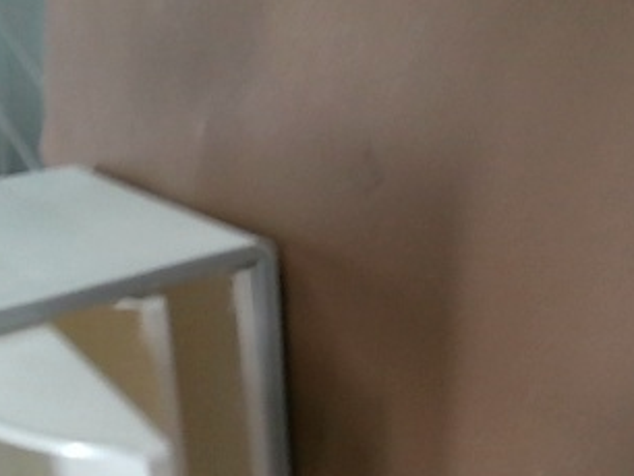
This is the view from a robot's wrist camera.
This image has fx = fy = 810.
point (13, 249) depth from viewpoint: 52.4 cm.
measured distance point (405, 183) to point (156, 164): 30.4 cm.
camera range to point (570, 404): 34.3 cm.
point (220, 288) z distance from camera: 51.6 cm.
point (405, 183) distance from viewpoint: 40.9 cm.
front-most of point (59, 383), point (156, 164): Point (59, 383).
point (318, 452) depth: 52.7 cm.
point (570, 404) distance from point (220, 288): 24.7 cm.
